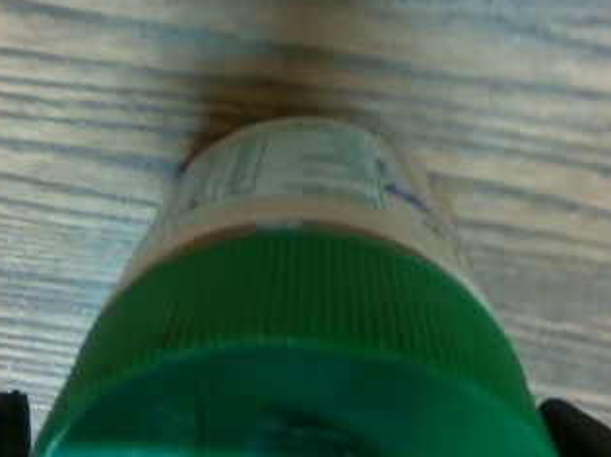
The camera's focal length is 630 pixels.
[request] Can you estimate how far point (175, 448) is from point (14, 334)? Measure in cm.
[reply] Approximately 11.3 centimetres
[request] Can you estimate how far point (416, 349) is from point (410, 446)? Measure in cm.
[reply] Approximately 1.1 centimetres
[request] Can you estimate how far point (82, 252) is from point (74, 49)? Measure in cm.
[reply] Approximately 4.9 centimetres
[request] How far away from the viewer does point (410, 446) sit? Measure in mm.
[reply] Approximately 69 millimetres
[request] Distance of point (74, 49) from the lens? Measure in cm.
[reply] Approximately 13.2 centimetres
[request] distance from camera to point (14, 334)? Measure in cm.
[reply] Approximately 16.3 centimetres
